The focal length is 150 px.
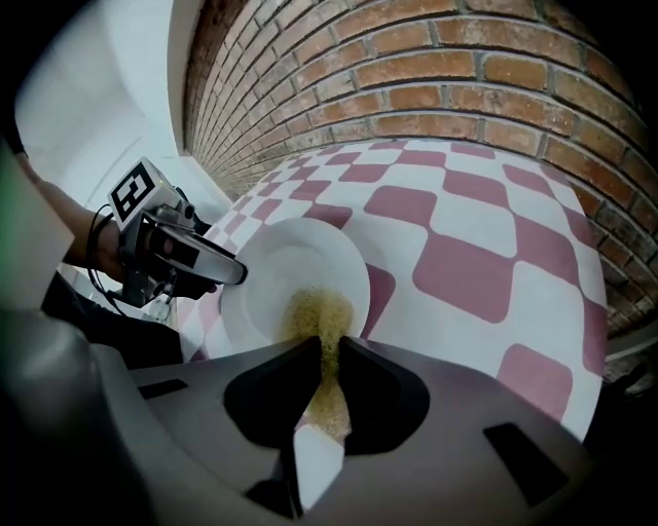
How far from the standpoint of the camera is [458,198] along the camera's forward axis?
0.472 ft

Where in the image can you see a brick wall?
[463,71]

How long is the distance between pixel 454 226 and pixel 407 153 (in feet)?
0.665

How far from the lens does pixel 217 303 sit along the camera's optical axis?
8.14 inches

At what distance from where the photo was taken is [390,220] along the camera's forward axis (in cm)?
16.6

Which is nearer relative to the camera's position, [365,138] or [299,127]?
[365,138]

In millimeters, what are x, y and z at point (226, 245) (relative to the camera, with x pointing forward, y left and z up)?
(308, 224, 37)

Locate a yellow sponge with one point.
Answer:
[320, 312]

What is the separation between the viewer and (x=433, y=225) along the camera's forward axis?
139 millimetres

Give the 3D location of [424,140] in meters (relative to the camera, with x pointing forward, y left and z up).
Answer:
(0.248, -0.205, 0.258)

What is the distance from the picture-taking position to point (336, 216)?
8.12 inches

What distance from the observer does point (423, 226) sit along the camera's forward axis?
0.144 metres

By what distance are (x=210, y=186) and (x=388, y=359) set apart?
2999mm

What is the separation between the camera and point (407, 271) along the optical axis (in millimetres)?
126

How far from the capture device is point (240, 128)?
0.574 m

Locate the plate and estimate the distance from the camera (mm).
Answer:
[299,256], 154 mm

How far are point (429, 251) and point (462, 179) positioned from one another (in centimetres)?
13.9

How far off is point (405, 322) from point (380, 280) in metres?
0.041

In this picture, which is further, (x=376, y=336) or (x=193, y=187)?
(x=193, y=187)

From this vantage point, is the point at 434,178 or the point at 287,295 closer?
the point at 287,295
